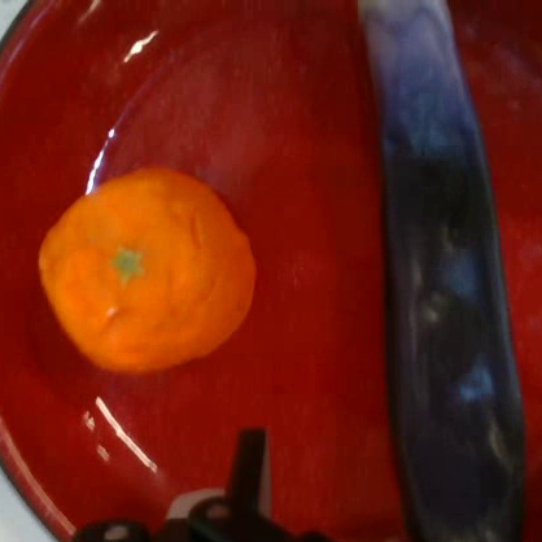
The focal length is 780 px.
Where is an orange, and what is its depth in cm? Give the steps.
Location: (145, 270)
Opposite edges: (61, 326), (234, 221)
Size in pixels = √((234 - 61)² + (326 - 221)²) = 202 px
Real size ≈ 6.3 cm
Depth = focal length · real size / size in pixels = 780 · 6.3 / 202 = 24.3 cm
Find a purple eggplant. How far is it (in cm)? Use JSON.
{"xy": [445, 324], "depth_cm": 23.3}
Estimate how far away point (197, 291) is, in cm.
22.7
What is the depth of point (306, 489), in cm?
27.1
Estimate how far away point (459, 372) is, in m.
0.233
